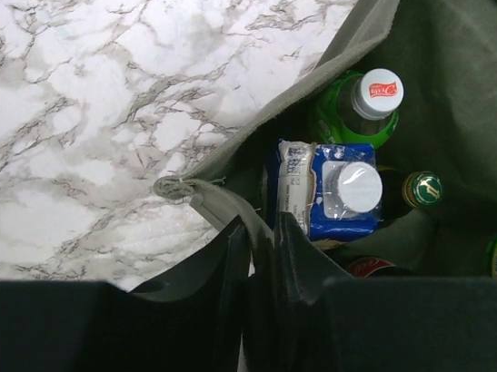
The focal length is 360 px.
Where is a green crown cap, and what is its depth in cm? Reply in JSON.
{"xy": [421, 188], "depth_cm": 25.7}
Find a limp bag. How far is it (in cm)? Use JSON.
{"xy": [468, 25], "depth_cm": 20.5}
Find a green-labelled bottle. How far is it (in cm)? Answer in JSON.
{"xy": [354, 112], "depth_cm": 24.5}
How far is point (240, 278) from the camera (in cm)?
10.8
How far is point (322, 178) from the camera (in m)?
0.199
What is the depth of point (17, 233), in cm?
40.0
